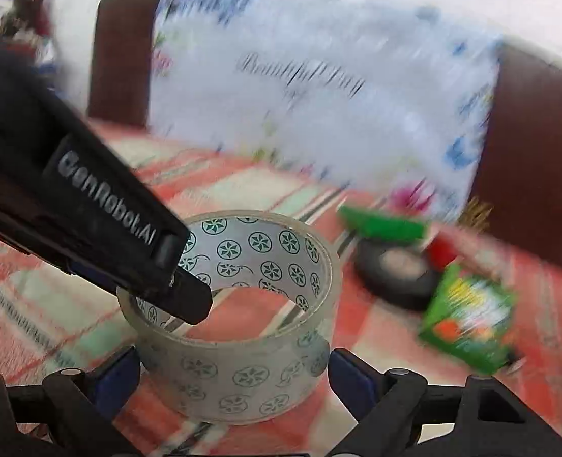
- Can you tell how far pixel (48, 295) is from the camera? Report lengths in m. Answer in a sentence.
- Along the camera's viewing axis, pixel (48, 295) is 0.217 meters out.
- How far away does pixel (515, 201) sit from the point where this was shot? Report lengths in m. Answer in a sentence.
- The distance between the lens and pixel (515, 201) is 0.387 meters.
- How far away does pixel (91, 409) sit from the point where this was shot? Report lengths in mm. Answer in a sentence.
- The z-distance from the camera to pixel (91, 409) is 64 millimeters.
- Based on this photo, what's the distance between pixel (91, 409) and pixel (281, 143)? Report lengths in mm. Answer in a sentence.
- The direct distance between pixel (91, 409) and pixel (281, 143) works out to 444 millimeters.
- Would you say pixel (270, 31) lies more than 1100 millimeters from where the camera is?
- no
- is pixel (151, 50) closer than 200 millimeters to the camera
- no
